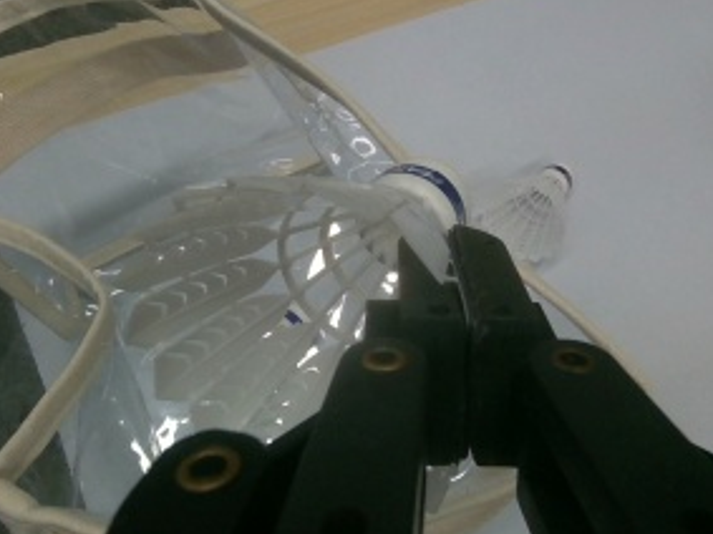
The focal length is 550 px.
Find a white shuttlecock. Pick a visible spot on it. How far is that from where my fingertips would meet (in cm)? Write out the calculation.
Where the fingertips would meet: at (443, 270), depth ≈ 11.2 cm
White shuttlecock: at (520, 215), depth ≈ 40.8 cm
Ahead = object depth - fingertip depth = 40.8 - 11.2 = 29.6 cm
Right of the fingertips ≈ 8.6 cm
Down from the fingertips ≈ -2.4 cm
Straight-line distance = √(ahead² + right² + down²) = √(29.6² + 8.6² + (-2.4)²) = 30.9 cm
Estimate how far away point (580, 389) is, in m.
0.066
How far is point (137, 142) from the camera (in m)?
0.383
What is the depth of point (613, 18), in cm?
50.5
